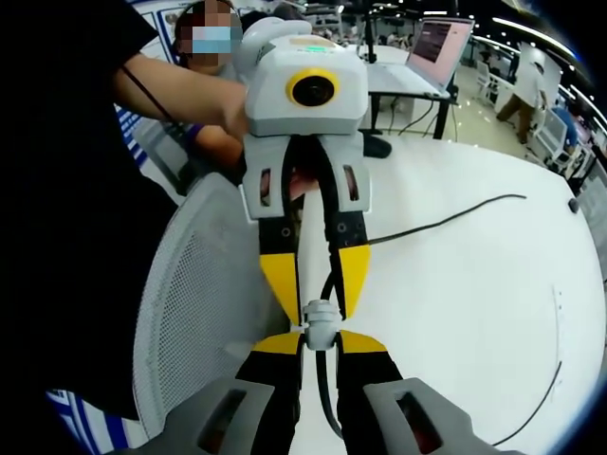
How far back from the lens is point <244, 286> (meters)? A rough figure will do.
Its depth is about 0.28 meters.

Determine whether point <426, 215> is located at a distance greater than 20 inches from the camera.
no

